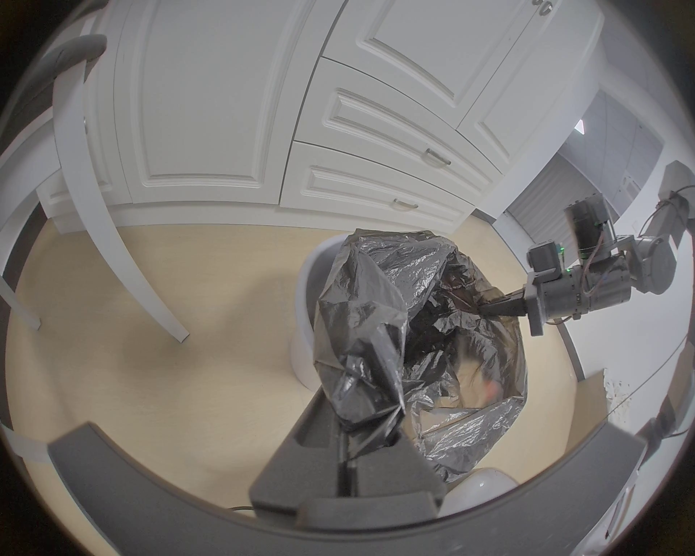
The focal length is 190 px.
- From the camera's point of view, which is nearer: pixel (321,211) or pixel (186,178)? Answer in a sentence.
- Of the two, pixel (321,211) and pixel (186,178), the one nearest the camera is pixel (186,178).
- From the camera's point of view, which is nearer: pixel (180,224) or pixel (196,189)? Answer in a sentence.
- Of the two, pixel (180,224) and pixel (196,189), the one nearest the camera is pixel (196,189).
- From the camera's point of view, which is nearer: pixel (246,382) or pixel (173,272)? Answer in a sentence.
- Of the two, pixel (246,382) and pixel (173,272), the one nearest the camera is pixel (246,382).
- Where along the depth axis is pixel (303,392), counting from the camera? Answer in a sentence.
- The scene depth at pixel (303,392) is 0.323 m.
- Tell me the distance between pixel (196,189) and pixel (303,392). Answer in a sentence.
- A string stretched from pixel (196,189) to pixel (303,392) would measure 0.519 m.
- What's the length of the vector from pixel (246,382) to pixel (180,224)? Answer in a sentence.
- In the real scene, pixel (246,382) and pixel (180,224) are separated by 0.466 m, point to point.
